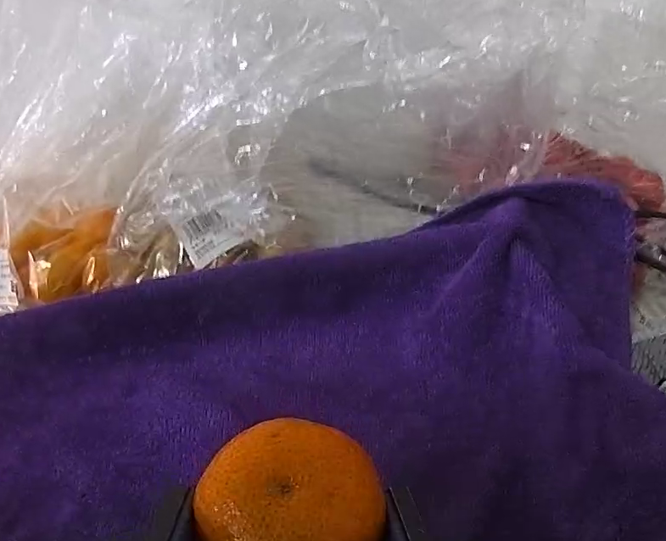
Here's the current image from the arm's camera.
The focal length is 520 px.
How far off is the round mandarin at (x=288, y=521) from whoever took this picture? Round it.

Approximately 9 centimeters.

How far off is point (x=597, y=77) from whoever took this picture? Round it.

Approximately 28 centimeters.

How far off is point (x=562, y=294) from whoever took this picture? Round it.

Approximately 18 centimeters.

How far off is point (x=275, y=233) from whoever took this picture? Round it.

Approximately 24 centimeters.

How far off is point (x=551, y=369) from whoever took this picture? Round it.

Approximately 15 centimeters.

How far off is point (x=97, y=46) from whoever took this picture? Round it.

Approximately 27 centimeters.

